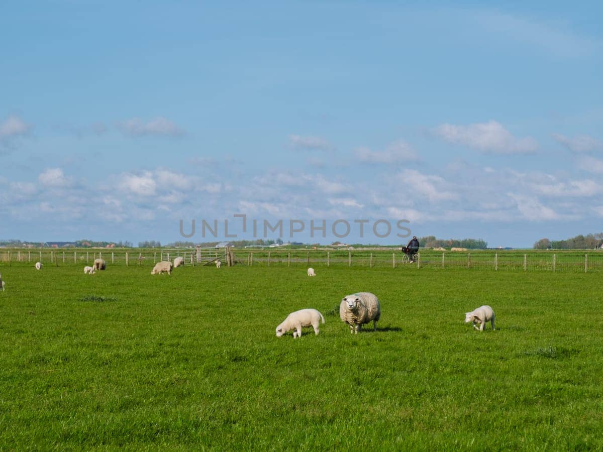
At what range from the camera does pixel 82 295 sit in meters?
26.7

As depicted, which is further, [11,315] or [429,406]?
[11,315]

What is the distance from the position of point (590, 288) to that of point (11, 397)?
29.7 meters

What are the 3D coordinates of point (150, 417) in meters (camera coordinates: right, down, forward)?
(-2.07, 2.62, 8.62)

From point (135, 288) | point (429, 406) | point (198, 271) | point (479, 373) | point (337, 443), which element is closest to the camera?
point (337, 443)

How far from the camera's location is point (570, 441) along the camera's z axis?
7584 mm

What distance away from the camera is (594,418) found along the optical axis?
28.0 feet

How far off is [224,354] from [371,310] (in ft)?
15.7

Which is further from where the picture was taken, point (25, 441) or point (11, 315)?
point (11, 315)

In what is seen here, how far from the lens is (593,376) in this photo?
37.7 feet

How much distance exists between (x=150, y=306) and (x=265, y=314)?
4.95 metres

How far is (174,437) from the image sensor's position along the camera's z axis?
796 cm

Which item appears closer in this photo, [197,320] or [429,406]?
[429,406]

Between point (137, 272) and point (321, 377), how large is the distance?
38.4 metres

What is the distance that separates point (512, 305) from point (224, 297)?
11397mm

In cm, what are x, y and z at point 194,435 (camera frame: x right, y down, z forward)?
(-136, 267, 802)

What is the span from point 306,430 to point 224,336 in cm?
779

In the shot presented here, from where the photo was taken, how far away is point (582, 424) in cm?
825

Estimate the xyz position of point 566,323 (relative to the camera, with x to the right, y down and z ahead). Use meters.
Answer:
(7.71, 2.85, 18.54)

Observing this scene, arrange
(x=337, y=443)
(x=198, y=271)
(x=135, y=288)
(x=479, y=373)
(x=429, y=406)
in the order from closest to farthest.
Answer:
(x=337, y=443)
(x=429, y=406)
(x=479, y=373)
(x=135, y=288)
(x=198, y=271)

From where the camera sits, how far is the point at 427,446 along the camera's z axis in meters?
7.41

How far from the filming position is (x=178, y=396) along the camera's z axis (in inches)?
399

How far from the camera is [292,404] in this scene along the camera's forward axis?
31.2 feet
